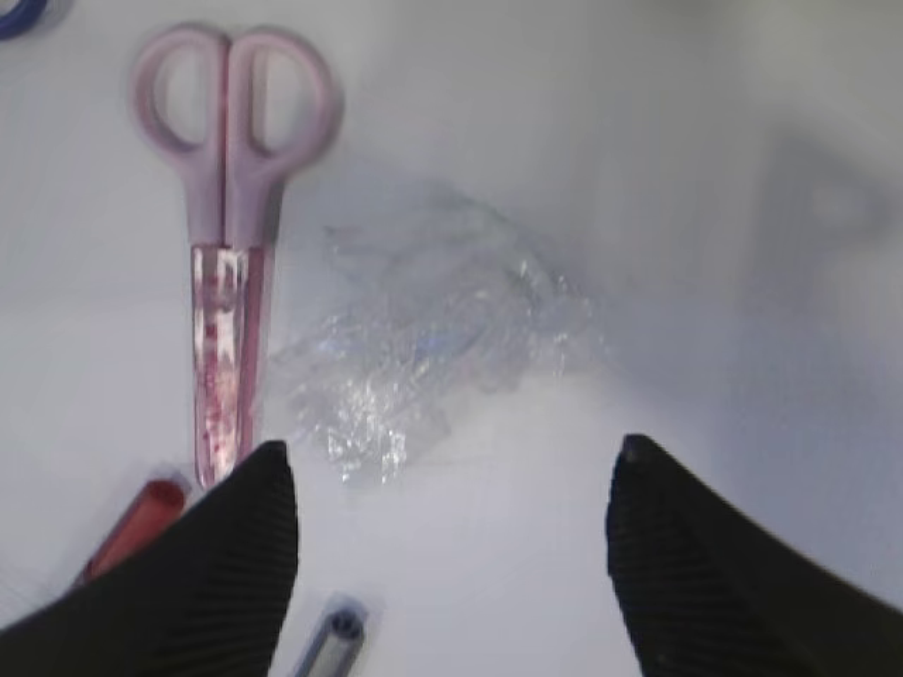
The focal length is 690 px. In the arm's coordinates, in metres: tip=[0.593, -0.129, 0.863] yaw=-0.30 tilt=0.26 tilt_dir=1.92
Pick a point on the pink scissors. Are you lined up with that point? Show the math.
Pink scissors: pixel (227, 282)
Going straight down, the gripper lands at: (481, 352)
Offset right in the image ≈ -0.068 m
Offset up in the image ≈ 0.018 m
Image right, in the arm's axes = (cos(yaw), sin(yaw)) = (cos(-0.30), sin(-0.30)) = (0.955, -0.296)
Image up, in the arm's axes = (-sin(yaw), cos(yaw)) = (0.296, 0.955)
Move = offset right * image right + offset up * image up = -0.068 * (0.955, -0.296) + 0.018 * (0.296, 0.955) = (-0.060, 0.037) m
Target = tip + move = (0.593, -0.129) + (-0.060, 0.037) = (0.533, -0.092) m
Length of the move = sqrt((-0.060)^2 + 0.037^2) = 0.070 m
Lined up (within 0.02 m)? 0.070 >= 0.02, so no
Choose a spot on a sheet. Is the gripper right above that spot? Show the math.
Sheet: pixel (439, 354)
Going straight down, the gripper lands at: (481, 352)
Offset right in the image ≈ -0.012 m
Offset up in the image ≈ -0.002 m
Image right, in the arm's axes = (cos(yaw), sin(yaw)) = (cos(-0.30), sin(-0.30)) = (0.955, -0.296)
Image up, in the arm's axes = (-sin(yaw), cos(yaw)) = (0.296, 0.955)
Move = offset right * image right + offset up * image up = -0.012 * (0.955, -0.296) + (-0.002) * (0.296, 0.955) = (-0.012, 0.002) m
Target = tip + move = (0.593, -0.129) + (-0.012, 0.002) = (0.581, -0.127) m
Length of the move = sqrt((-0.012)^2 + 0.002^2) = 0.012 m
Lined up (within 0.02 m)? 0.012 < 0.02, so yes
